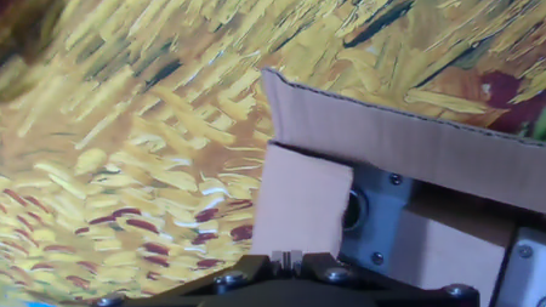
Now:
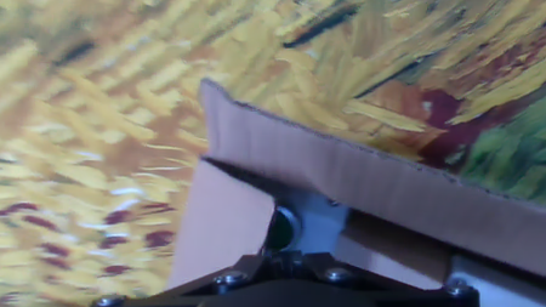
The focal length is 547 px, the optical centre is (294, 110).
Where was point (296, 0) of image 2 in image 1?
[354, 3]
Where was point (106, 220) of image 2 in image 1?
[197, 218]
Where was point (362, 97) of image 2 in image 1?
[422, 86]
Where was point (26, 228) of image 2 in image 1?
[130, 231]
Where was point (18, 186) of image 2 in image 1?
[122, 193]
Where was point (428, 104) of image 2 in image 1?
[488, 87]
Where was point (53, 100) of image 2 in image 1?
[147, 114]
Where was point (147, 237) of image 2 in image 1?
[234, 231]
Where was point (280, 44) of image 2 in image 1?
[342, 44]
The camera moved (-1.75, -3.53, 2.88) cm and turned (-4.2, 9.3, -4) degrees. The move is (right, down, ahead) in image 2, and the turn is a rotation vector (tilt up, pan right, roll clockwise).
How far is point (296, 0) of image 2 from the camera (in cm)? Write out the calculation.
Same point in image 1: (354, 3)
Lens distortion: small
With the camera's turn undone = (354, 3) rotated by (4.2, -9.3, 4) degrees = (274, -37)
Parallax in y = -37 − 0 = -37 px
Pixels from centre = -37 − 110 = -147 px
Depth = (focal length × move down − pixels from centre × move ahead) / parallax = (547 × (-3.53) − (-147) × 2.88) / (-37) = (-1930.91 − (-423.36)) / (-37) = -1507.55 / (-37) = 40.7 cm
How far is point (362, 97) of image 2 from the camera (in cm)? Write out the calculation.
Same point in image 1: (422, 86)
Lens distortion: small
With the camera's turn undone = (422, 86) rotated by (4.2, -9.3, 4) degrees = (334, 52)
Parallax in y = 52 − 97 = -45 px
Pixels from centre = 52 − 110 = -58 px
Depth = (focal length × move down − pixels from centre × move ahead) / parallax = (547 × (-3.53) − (-58) × 2.88) / (-45) = (-1930.91 − (-167.04)) / (-45) = -1763.87 / (-45) = 39.2 cm
